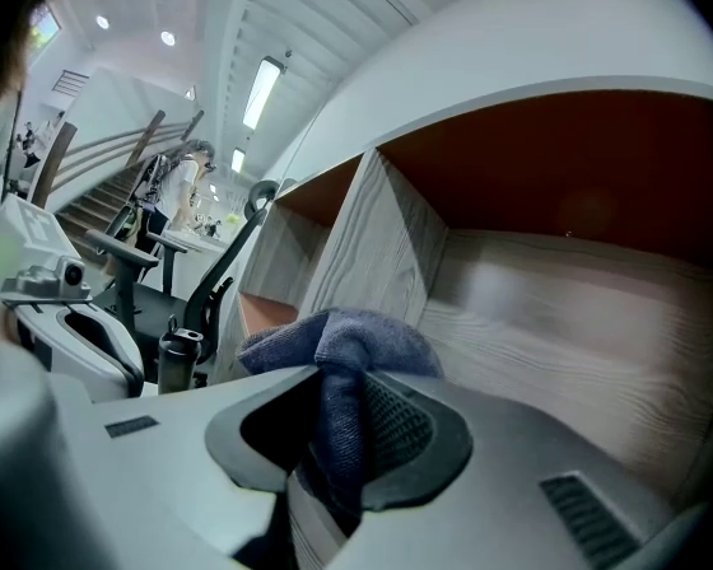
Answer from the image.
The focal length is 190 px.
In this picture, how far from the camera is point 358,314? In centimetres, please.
11.3 cm
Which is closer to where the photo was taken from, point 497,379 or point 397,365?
point 397,365
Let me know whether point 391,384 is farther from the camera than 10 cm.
no
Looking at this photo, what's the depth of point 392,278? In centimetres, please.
16.3 cm
